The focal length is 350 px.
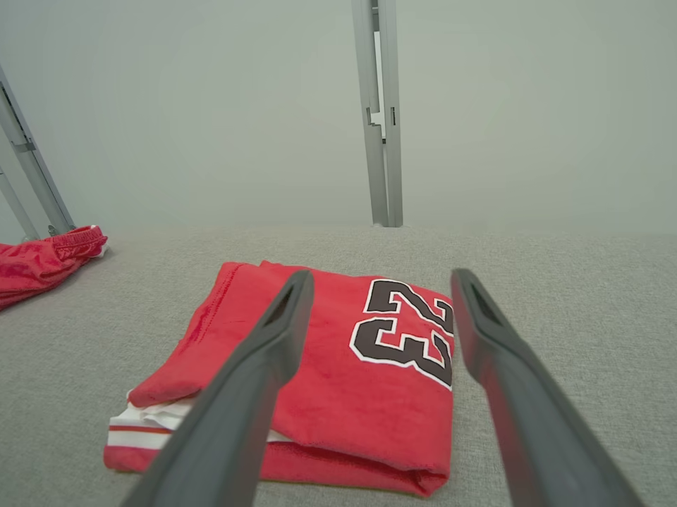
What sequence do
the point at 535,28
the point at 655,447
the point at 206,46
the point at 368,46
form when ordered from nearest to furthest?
1. the point at 655,447
2. the point at 535,28
3. the point at 368,46
4. the point at 206,46

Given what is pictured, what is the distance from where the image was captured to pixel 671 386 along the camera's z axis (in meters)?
0.21

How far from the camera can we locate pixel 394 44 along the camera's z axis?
2.138 ft

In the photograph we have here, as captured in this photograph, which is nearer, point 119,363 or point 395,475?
point 395,475

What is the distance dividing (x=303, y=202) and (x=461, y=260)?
56.2 cm

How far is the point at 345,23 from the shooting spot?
66.9cm

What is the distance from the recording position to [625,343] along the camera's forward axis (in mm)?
248

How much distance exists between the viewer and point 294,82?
75.2 centimetres

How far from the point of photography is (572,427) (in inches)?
2.24

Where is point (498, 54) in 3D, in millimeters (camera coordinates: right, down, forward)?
(291, -364, 604)

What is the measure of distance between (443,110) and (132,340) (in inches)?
25.22

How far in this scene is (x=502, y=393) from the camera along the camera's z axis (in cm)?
6.8

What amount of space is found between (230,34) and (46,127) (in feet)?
2.18

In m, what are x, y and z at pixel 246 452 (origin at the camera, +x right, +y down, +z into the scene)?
(-0.016, 0.035, 0.063)

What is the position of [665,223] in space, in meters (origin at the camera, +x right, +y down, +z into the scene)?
(0.665, -0.061, 0.638)

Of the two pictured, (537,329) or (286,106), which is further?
(286,106)

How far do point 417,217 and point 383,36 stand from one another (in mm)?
377

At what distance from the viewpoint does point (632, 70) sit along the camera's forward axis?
1.799 feet

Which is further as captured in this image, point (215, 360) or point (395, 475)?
point (215, 360)

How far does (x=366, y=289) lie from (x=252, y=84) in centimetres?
66.7

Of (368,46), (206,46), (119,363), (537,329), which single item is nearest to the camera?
(537,329)

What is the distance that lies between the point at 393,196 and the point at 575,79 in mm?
410

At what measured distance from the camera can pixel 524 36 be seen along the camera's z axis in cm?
57.9
